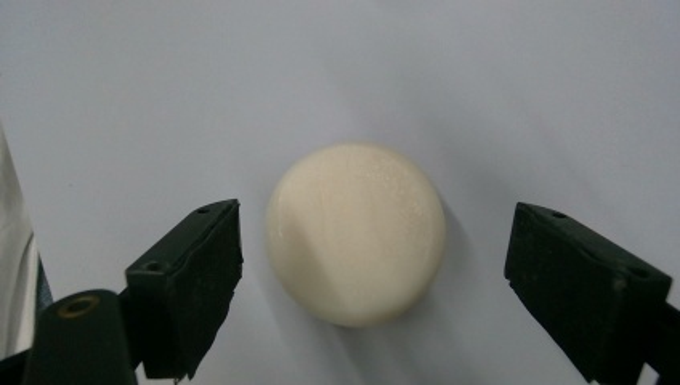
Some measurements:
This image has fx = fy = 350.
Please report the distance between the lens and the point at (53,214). 16.7 cm.
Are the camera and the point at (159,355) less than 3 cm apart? No.
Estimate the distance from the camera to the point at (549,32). 17.5 cm.
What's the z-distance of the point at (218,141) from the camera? 17.2 cm.
